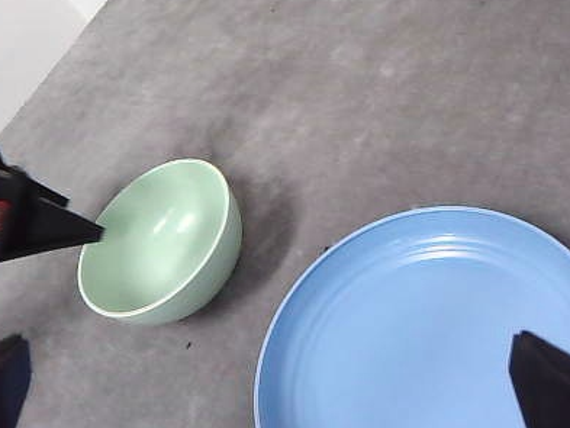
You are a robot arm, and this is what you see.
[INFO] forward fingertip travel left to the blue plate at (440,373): 0.197 m
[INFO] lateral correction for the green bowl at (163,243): left
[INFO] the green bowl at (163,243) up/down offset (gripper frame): 0.160 m down
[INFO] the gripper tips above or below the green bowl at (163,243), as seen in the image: below
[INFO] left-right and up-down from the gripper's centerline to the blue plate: 0.093 m right; 0.150 m down
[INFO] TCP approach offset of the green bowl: 0.389 m
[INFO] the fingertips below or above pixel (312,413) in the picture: above
